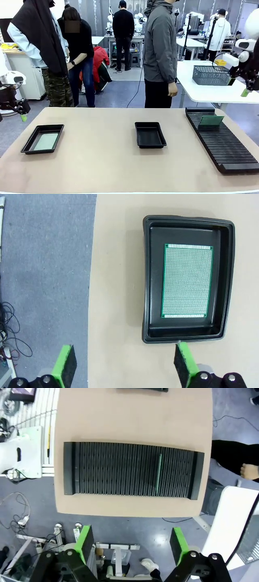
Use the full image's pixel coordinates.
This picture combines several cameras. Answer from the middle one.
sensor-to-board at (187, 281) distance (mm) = 288
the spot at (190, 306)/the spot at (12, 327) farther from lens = spot at (12, 327)
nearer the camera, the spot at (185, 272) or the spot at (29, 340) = spot at (185, 272)
